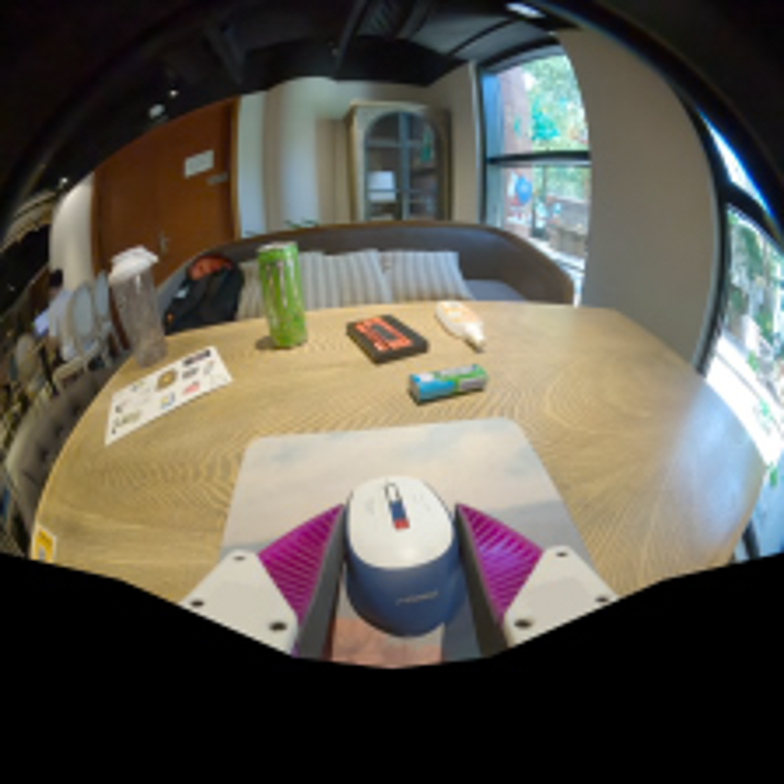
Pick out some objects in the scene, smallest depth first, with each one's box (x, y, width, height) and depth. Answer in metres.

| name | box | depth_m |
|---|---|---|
| grey mouse pad | [220, 420, 372, 245] | 0.244 |
| blue and green small box | [410, 364, 76, 38] | 0.315 |
| green can | [259, 242, 49, 104] | 0.364 |
| white sticker sheet | [105, 346, 129, 98] | 0.384 |
| black and orange cassette tape | [346, 315, 81, 49] | 0.419 |
| white plastic bottle | [438, 301, 48, 49] | 0.462 |
| black backpack | [164, 262, 81, 74] | 1.086 |
| striped cushion | [298, 252, 42, 60] | 1.133 |
| striped cushion | [332, 248, 60, 60] | 1.184 |
| striped cushion | [382, 248, 90, 53] | 1.212 |
| brown sofa | [158, 220, 416, 92] | 1.391 |
| glass door cabinet | [346, 102, 106, 118] | 2.081 |

